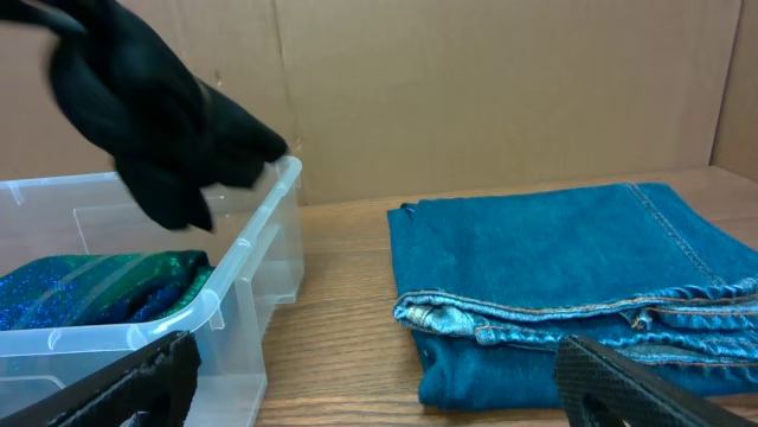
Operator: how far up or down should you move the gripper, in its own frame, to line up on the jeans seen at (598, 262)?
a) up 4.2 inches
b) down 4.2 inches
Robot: b) down 4.2 inches
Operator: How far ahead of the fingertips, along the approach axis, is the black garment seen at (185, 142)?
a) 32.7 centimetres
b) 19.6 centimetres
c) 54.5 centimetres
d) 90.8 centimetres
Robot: b) 19.6 centimetres
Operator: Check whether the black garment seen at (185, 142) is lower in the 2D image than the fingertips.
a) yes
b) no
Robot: b) no
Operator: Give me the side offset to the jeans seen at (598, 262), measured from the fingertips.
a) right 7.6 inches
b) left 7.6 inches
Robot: a) right 7.6 inches
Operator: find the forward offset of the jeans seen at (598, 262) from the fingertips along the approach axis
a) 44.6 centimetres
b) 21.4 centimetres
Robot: b) 21.4 centimetres
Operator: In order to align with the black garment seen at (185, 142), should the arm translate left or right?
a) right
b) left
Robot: b) left
